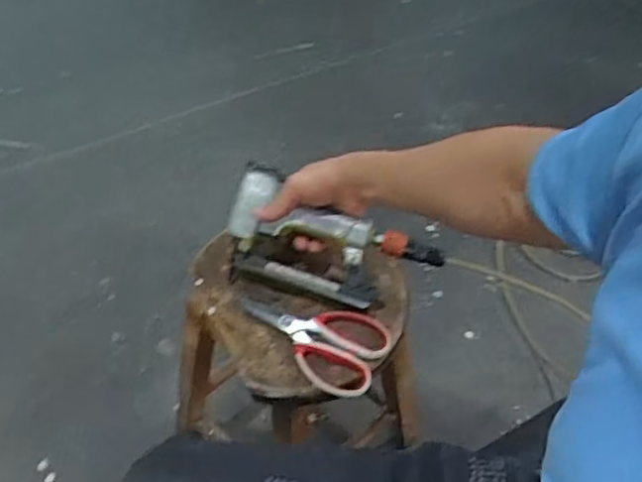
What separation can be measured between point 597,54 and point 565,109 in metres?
0.175

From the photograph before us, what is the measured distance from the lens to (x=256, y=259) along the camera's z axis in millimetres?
754

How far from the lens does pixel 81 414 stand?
1086mm

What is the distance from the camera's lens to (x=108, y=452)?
1080 millimetres

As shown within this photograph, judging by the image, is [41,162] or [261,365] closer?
[261,365]

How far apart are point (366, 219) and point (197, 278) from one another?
0.216m

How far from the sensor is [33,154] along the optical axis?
1544mm

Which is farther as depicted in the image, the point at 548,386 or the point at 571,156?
the point at 548,386

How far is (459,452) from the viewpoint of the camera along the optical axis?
1.729 ft

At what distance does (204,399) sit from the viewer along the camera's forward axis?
0.992 metres

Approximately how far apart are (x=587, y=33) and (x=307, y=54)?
0.726m

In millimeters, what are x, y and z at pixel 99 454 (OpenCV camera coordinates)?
(-376, 363, 1077)

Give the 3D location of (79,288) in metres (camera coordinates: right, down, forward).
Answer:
(-0.480, 0.094, 1.263)

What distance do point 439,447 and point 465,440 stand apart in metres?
0.580

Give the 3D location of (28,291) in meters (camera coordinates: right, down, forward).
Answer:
(-0.614, 0.105, 1.329)

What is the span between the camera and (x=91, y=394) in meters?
1.100

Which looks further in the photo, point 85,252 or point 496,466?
point 85,252

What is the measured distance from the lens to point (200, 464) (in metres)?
0.538

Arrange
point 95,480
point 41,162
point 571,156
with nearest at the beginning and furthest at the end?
1. point 571,156
2. point 95,480
3. point 41,162

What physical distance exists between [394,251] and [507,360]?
58.6 centimetres

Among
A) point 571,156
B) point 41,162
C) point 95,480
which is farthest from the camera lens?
point 41,162

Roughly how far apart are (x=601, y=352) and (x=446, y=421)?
2.663 ft

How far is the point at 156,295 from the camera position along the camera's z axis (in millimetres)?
1253
